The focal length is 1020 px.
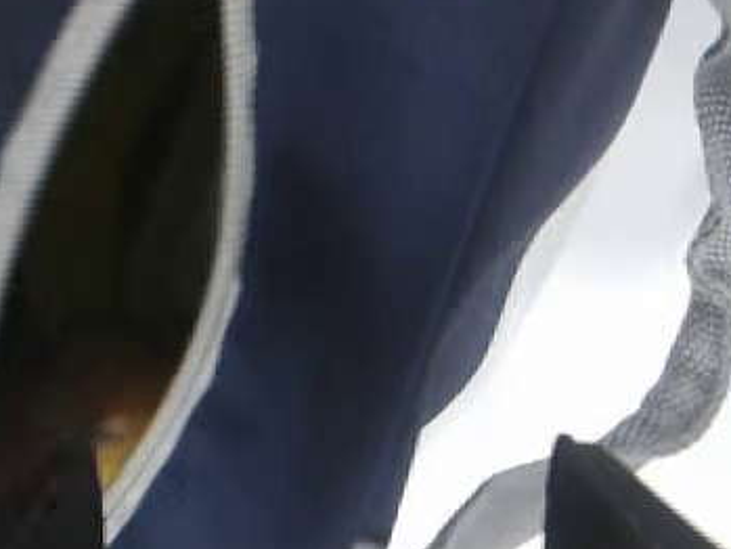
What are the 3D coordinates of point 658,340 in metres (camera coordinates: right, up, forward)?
(0.097, -0.022, 0.343)

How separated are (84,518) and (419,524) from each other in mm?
259

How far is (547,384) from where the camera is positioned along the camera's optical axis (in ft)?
1.14

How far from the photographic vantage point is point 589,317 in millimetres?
346

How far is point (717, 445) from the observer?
1.115ft

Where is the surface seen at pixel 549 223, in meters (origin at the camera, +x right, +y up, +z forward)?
(0.062, 0.017, 0.348)

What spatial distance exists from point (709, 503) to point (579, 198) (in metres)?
0.11

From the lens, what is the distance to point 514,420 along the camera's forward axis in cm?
35.0

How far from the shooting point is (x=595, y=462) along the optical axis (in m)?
0.11

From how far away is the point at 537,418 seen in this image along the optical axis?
0.35m

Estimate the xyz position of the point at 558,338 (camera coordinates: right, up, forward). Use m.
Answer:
(0.065, -0.022, 0.348)

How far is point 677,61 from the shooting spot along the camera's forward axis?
0.34m

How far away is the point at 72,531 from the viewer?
103mm

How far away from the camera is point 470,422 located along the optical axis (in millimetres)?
353
